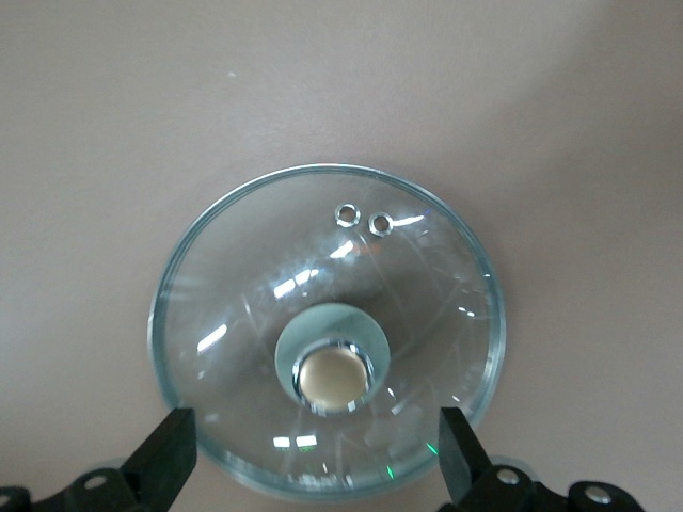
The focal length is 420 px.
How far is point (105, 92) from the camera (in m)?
0.250
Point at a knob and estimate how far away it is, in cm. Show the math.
Pixel: (333, 378)
Endpoints: (292, 398), (372, 317)
Apparent size = sqrt((372 - 292)^2 + (398 - 317)^2) = 114 px
Physical size: about 6.8 cm
Distance from the camera = focal length * physical size / apparent size = 420 * 6.8 / 114 = 25.1 cm
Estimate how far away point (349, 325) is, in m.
0.251
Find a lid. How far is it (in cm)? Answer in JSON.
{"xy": [247, 300], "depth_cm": 27.5}
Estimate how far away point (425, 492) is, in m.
0.307
